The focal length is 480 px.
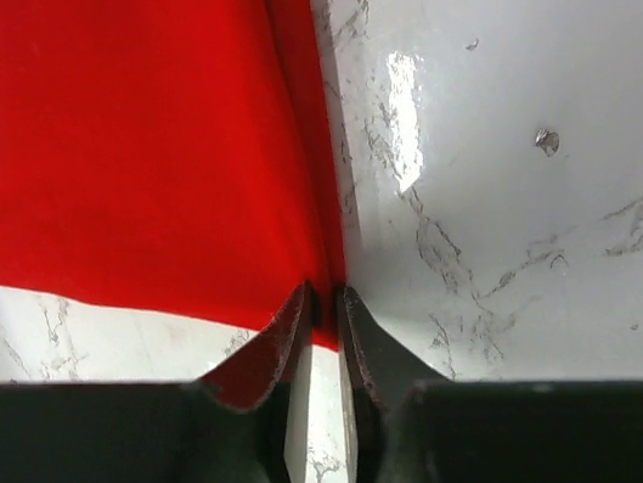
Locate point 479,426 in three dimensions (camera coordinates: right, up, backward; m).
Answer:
(0.011, -0.013, -0.032)

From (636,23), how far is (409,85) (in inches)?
1.85

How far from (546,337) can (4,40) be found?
0.20 meters

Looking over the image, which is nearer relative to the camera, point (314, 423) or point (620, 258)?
point (620, 258)

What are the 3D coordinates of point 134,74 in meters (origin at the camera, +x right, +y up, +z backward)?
(-0.059, 0.052, -0.148)

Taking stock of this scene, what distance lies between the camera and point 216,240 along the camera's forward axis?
0.531 feet

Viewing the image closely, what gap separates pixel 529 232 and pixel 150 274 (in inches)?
5.52

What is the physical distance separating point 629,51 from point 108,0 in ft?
0.45

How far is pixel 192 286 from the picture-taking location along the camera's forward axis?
0.18 m

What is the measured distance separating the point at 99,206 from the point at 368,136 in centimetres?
11.6

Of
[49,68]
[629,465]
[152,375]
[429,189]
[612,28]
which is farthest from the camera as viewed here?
[152,375]

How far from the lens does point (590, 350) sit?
12.0 cm

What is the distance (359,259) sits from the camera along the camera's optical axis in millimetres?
144

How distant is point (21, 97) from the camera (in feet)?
0.58

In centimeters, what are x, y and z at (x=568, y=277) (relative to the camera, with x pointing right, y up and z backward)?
(6.0, -0.9, -11.5)

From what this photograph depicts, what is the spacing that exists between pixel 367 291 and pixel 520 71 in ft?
0.25

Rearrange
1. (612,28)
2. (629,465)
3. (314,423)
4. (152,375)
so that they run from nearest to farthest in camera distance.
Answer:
1. (629,465)
2. (612,28)
3. (314,423)
4. (152,375)

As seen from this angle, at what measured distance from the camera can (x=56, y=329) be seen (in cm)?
27.0

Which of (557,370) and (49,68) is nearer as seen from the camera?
(557,370)

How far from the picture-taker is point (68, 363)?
281 mm

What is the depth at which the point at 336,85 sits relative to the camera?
123mm

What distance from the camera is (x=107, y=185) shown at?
177 millimetres

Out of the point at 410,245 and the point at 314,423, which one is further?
the point at 314,423
